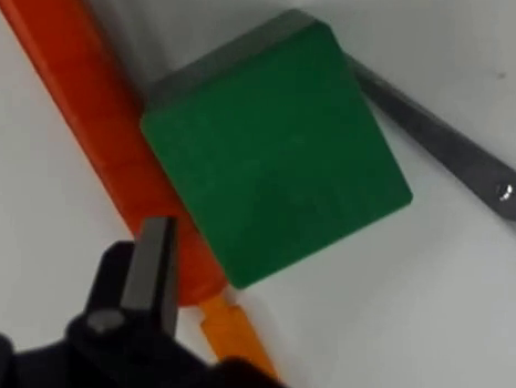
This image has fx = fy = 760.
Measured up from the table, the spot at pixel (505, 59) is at 0.0 centimetres.
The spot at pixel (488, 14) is 0.0 centimetres above the table.
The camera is 22.1 centimetres above the table.
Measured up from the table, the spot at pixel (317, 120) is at 4.9 centimetres.
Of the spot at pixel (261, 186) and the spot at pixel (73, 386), the spot at pixel (261, 186) is lower.
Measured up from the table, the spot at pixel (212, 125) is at 4.9 centimetres.
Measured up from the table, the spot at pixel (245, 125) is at 4.9 centimetres.
